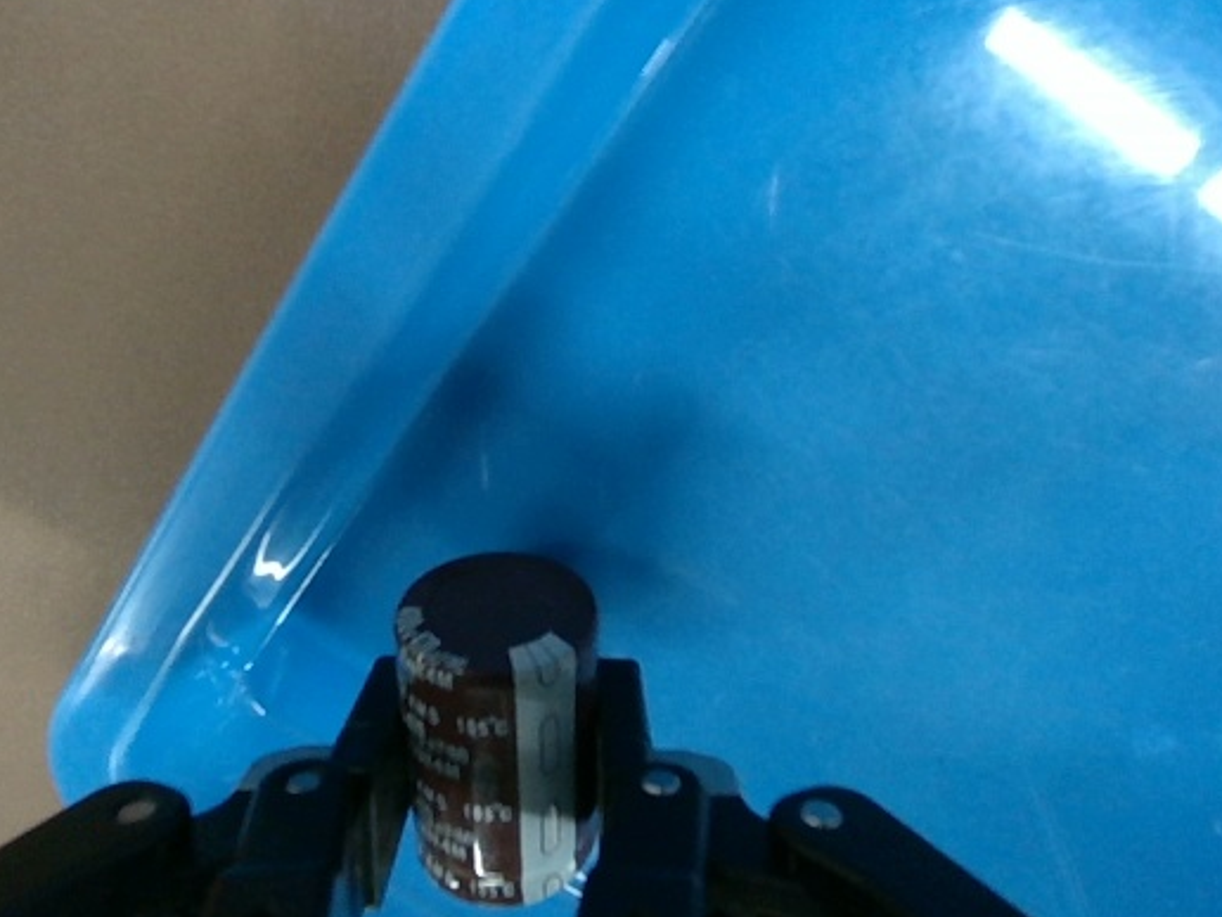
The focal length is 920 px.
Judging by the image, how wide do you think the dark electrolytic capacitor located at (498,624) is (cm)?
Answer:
Around 2.6 cm, I'd say.
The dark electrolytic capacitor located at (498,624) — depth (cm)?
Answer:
The camera is 12.8 cm from the dark electrolytic capacitor located at (498,624).
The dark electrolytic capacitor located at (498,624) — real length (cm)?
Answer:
Probably 5.0 cm.
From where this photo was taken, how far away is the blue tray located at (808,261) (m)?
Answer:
Estimated at 0.132 m.
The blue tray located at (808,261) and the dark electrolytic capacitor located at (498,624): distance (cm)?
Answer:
approx 6.8 cm
